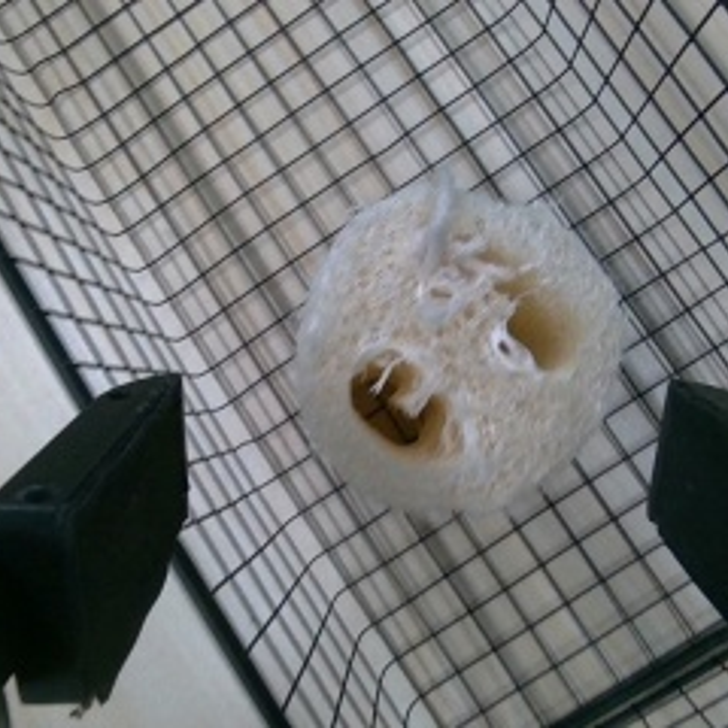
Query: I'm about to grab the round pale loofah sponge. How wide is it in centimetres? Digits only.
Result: 5.8
